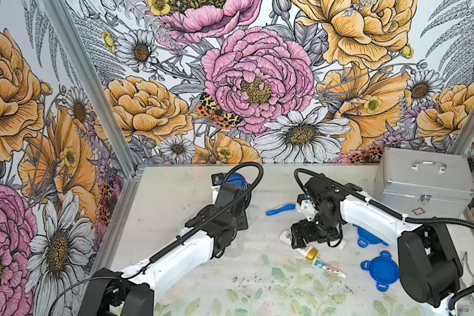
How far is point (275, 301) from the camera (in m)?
0.916
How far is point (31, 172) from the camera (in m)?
0.771
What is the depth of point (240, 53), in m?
0.950
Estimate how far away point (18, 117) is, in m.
0.730
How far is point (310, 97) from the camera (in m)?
1.058
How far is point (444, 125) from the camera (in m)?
1.151
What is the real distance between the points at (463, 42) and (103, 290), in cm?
104.9
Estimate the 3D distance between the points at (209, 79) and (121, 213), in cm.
54.1
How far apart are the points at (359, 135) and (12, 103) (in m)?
0.971
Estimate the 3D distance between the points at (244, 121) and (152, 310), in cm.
77.8
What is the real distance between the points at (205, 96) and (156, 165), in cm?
37.0
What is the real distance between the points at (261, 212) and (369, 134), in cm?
46.8
